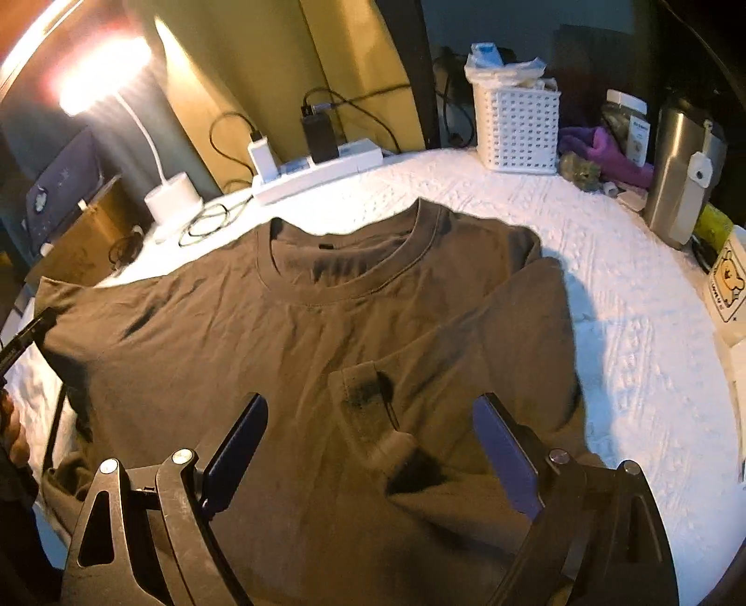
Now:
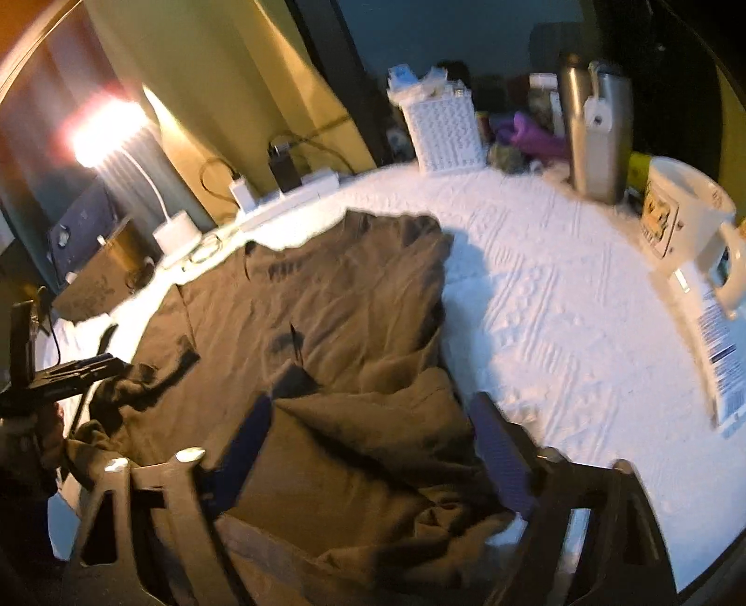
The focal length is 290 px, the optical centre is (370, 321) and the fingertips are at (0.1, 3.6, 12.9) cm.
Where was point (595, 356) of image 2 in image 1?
[682, 422]
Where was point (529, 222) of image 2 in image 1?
[620, 257]
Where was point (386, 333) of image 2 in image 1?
[519, 394]
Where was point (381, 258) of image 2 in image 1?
[479, 276]
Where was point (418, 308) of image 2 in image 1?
[560, 366]
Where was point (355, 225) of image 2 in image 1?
[433, 222]
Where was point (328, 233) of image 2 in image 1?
[388, 224]
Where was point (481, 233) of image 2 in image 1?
[578, 261]
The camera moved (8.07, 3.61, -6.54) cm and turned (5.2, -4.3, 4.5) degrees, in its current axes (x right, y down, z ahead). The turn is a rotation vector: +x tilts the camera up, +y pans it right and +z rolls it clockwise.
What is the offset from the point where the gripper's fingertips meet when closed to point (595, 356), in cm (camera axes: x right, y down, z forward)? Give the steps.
Match in image 1: (682, 422)
Lens distortion: too large to triangulate
Depth by eye ~ 13.7 cm
Right of the camera ~ 13.8 cm
Down from the camera ~ 2.2 cm
From the fingertips = (right, down, depth) - fingertips = (13.8, 2.2, 13.7) - (0.1, 3.6, 12.9) = (13.7, -1.4, 0.8) cm
Between the fingers? no
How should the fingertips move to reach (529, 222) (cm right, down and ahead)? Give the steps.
Match in image 1: (620, 257)
Lens distortion: too large to triangulate
Depth by eye ~ 23.7 cm
Right of the camera ~ 15.4 cm
Down from the camera ~ -9.6 cm
From the fingertips = (right, down, depth) - fingertips = (15.4, -9.6, 23.7) - (0.1, 3.6, 12.9) = (15.3, -13.2, 10.8) cm
Between the fingers? no
